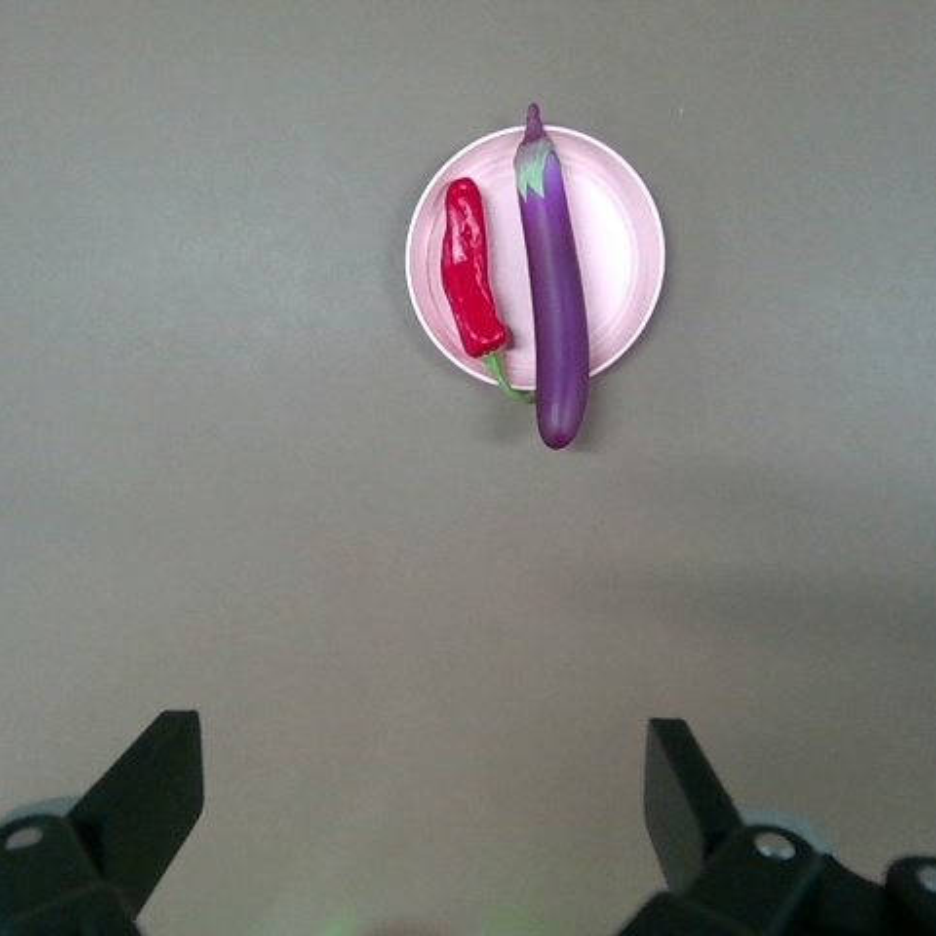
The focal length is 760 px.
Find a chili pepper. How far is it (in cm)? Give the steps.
Pixel: (463, 254)
Endpoints: (448, 187), (501, 389)
Size in pixels = sqrt((501 - 448)^2 + (389 - 187)^2) = 209 px
Physical size: about 15.8 cm
Distance from the camera = focal length * physical size / size in pixels = 760 * 15.8 / 209 = 57.5 cm
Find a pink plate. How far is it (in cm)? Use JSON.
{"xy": [615, 219], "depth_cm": 58.8}
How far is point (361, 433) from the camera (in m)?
0.636
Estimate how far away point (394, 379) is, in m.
0.628
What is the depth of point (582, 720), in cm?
65.9
